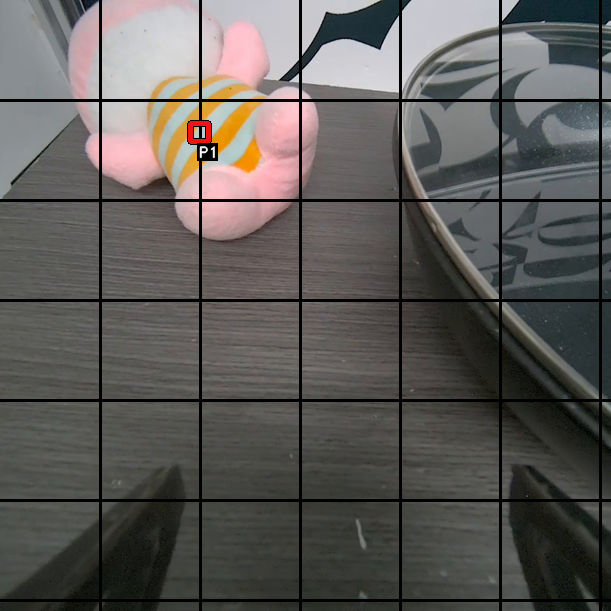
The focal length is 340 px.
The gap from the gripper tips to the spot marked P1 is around 181 mm.
